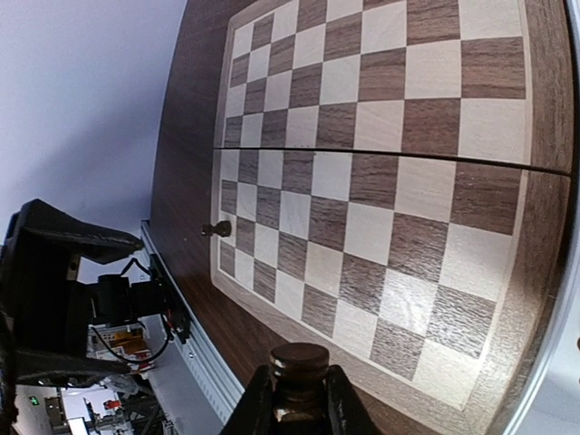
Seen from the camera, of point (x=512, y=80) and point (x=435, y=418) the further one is point (x=435, y=418).
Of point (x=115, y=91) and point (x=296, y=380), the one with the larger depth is point (x=115, y=91).
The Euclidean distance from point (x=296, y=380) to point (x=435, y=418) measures 4.5 in.
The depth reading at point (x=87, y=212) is 21.4 in.
